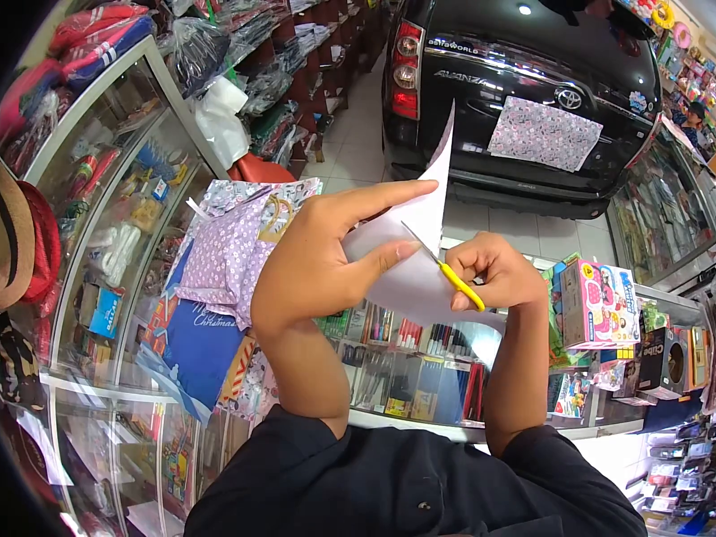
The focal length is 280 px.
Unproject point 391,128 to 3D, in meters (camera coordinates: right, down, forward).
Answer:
(0.148, -0.674, 1.198)

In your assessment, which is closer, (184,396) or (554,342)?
(554,342)

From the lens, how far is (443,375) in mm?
604

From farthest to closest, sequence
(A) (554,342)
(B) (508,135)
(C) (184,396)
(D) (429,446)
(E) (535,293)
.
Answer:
(B) (508,135) > (C) (184,396) > (A) (554,342) > (D) (429,446) > (E) (535,293)

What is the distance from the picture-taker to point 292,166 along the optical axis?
1.637m

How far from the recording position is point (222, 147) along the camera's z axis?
31.64 inches

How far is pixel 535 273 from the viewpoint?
0.816 feet

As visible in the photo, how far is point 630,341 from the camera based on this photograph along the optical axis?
25.2 centimetres

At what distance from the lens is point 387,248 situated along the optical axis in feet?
0.685

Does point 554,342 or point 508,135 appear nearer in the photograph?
point 554,342

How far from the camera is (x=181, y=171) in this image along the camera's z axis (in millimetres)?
687

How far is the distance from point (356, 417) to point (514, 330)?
0.951 feet

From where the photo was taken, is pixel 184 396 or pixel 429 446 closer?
pixel 429 446

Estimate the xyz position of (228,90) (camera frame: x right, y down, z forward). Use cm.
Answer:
(-44.5, -57.2, 68.7)

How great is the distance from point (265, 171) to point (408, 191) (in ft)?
3.312

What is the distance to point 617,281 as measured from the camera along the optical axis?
29.3 centimetres

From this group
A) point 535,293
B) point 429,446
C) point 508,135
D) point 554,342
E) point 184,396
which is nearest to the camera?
point 535,293

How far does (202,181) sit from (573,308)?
123.8 cm

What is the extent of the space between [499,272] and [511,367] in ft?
0.472

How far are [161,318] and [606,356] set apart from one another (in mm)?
912

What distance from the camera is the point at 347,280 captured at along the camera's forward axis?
0.192m

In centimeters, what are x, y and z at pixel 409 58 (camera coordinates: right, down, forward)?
(17.2, -80.9, 81.7)

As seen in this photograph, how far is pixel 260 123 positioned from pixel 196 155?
0.825 m
